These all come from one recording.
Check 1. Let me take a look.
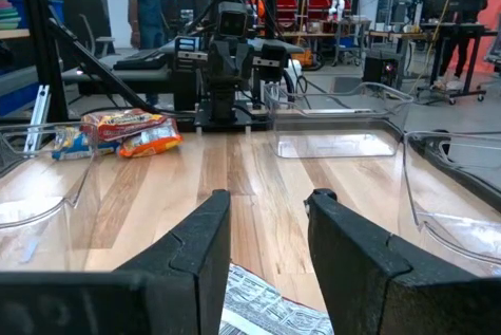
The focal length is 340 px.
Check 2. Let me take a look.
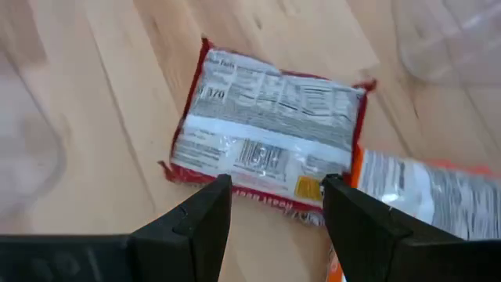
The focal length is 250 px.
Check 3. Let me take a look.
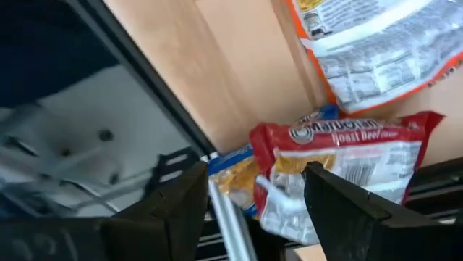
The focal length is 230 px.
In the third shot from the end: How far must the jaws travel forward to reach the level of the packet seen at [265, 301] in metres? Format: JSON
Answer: {"estimate_m": 0.139}
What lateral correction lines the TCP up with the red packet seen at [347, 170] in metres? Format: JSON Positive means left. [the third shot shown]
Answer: {"left_m": -0.068}
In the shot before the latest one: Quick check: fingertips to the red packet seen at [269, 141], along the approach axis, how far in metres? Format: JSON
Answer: {"estimate_m": 0.039}
